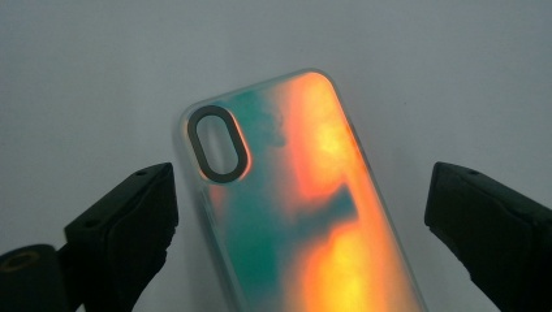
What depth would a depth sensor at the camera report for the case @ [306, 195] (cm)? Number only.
13.2
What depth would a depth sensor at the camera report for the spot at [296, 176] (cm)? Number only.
13.2
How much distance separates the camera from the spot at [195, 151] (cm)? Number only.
12.6
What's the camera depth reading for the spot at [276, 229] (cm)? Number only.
12.8
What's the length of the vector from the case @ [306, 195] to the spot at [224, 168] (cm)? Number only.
4.0
